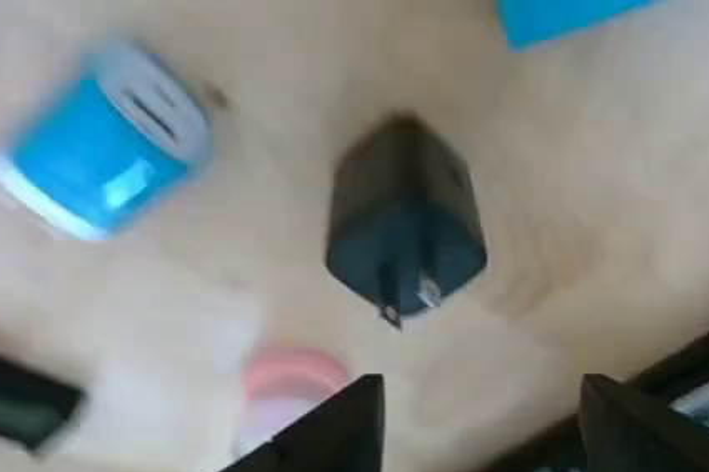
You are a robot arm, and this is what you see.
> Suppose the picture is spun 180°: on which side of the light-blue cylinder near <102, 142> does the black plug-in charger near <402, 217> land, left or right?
left
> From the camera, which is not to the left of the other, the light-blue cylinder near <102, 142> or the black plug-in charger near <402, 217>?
the black plug-in charger
